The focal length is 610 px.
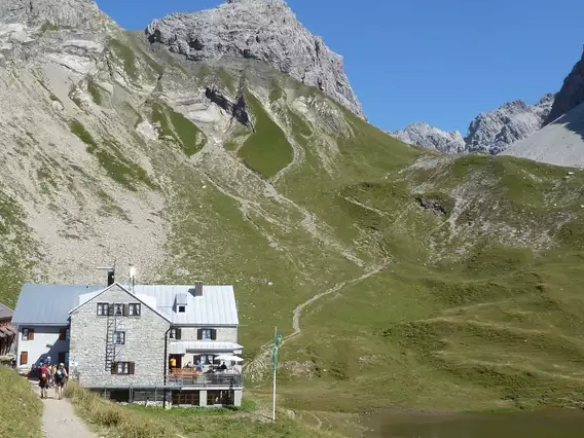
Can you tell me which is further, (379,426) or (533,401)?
(533,401)

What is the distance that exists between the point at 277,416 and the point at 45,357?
2823cm

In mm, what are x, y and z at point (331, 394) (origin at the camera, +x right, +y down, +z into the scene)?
(4784, 21500, 75304)

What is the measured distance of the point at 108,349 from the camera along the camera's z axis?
2223 inches

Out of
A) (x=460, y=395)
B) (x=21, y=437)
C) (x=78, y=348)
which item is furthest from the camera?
(x=460, y=395)

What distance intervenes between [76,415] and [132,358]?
22.1 metres

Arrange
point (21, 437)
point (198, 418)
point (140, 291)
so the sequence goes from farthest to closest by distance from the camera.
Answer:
point (140, 291) > point (198, 418) > point (21, 437)

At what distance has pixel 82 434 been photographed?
29644 millimetres

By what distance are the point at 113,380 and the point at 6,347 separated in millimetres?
27497

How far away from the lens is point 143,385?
55305 millimetres

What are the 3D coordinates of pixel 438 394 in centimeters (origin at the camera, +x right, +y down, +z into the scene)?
(1848, 2223, 7855)

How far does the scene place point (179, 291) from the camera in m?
68.5

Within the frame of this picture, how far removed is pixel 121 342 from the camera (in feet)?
187

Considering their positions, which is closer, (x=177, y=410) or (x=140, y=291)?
(x=177, y=410)

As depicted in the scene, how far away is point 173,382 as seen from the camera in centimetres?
5543

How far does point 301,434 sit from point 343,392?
36.4 meters

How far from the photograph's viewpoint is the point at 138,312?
5756 centimetres

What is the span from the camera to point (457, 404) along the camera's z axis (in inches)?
2948

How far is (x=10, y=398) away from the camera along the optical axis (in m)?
32.2

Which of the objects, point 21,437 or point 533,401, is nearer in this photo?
point 21,437

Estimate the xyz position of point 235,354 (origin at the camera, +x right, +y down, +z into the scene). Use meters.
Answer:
(-5.97, 14.34, 64.48)

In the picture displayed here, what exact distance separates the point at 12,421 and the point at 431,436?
41.4 m

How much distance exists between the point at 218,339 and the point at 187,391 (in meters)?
9.61
